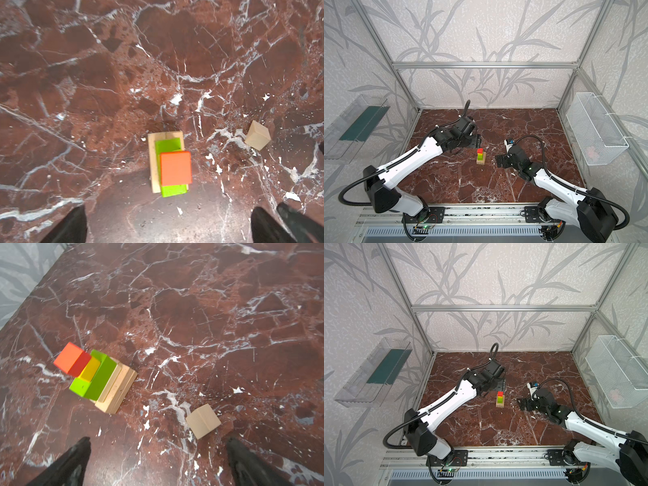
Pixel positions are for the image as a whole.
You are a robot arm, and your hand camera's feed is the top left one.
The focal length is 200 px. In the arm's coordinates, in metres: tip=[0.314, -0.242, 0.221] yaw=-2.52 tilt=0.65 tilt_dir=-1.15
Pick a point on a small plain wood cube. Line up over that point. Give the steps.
Small plain wood cube: at (257, 139)
Going straight down, the gripper lands at: (147, 167)
Gap right in the image ≈ 0.174 m
Gap up in the image ≈ 0.039 m
Image right, in the arm's axes = (cos(yaw), sin(yaw)) = (cos(-2.52), sin(-2.52)) = (-0.813, -0.582)
Image up, in the arm's axes = (-sin(yaw), cos(yaw)) = (0.582, -0.813)
Move = gap right · image right + gap up · image up = 0.174 · (-0.813, -0.582) + 0.039 · (0.582, -0.813) = (-0.119, -0.133) m
Target = tip + move = (0.314, -0.242) + (-0.119, -0.133) = (0.195, -0.375) m
Distance to move = √((-0.119)² + (-0.133)²) = 0.178 m
Lined up already (within 0.02 m)? 0.178 ≥ 0.02, so no
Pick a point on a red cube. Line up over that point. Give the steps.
Red cube: at (176, 168)
Going straight down, the gripper lands at: (147, 167)
Gap right in the image ≈ 0.024 m
Gap up in the image ≈ 0.010 m
Image right, in the arm's axes = (cos(yaw), sin(yaw)) = (cos(-2.52), sin(-2.52)) = (-0.813, -0.582)
Image up, in the arm's axes = (-sin(yaw), cos(yaw)) = (0.582, -0.813)
Move = gap right · image right + gap up · image up = 0.024 · (-0.813, -0.582) + 0.010 · (0.582, -0.813) = (-0.014, -0.022) m
Target = tip + move = (0.314, -0.242) + (-0.014, -0.022) = (0.300, -0.264) m
Distance to move = √((-0.014)² + (-0.022)²) = 0.026 m
Lined up already (within 0.02 m)? 0.026 ≥ 0.02, so no
